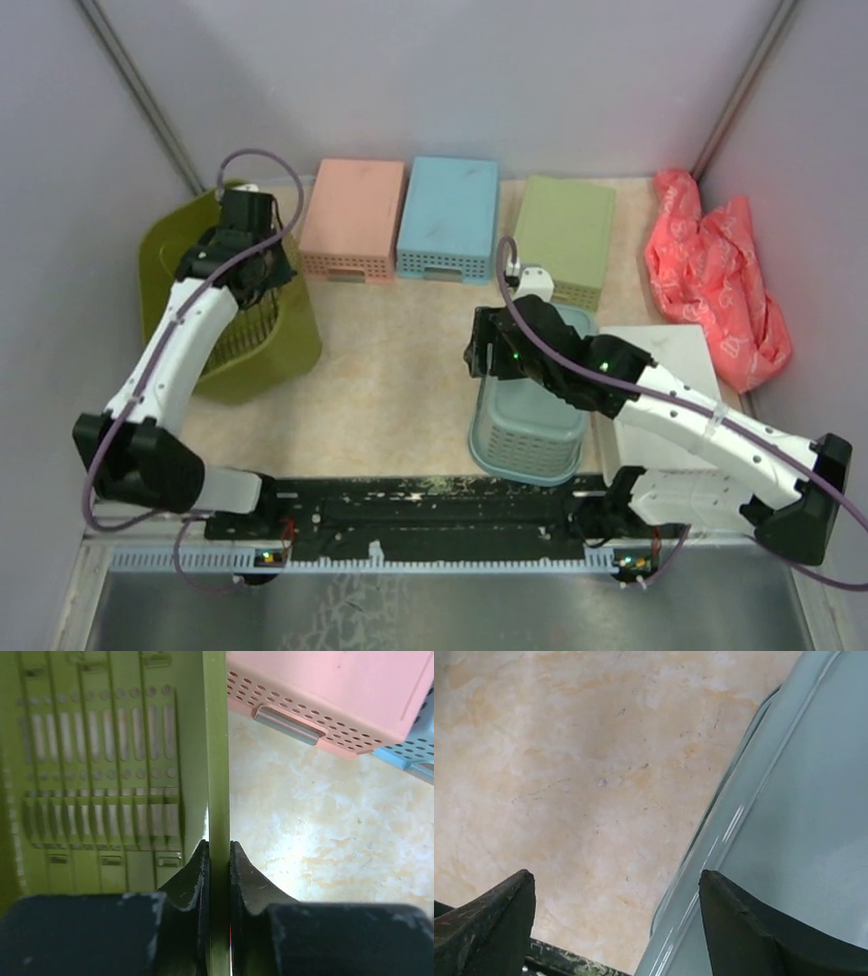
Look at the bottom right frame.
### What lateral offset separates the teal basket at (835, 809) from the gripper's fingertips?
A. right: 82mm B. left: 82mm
A. right: 82mm

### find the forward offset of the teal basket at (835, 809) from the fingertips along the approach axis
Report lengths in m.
0.021m

